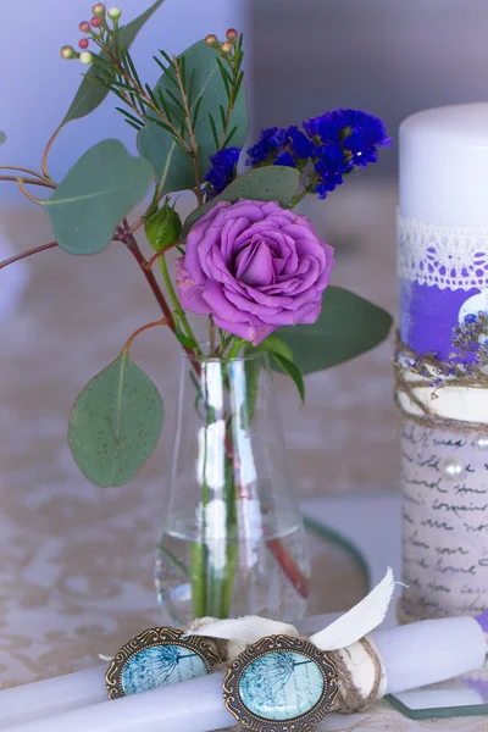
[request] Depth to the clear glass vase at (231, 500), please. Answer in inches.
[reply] 21.2
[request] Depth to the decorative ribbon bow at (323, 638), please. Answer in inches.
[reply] 18.8
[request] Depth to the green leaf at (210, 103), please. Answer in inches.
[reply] 20.0
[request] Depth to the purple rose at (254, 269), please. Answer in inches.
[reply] 18.5
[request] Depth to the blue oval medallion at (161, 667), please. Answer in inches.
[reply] 18.8
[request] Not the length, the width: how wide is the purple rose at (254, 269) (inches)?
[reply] 2.0
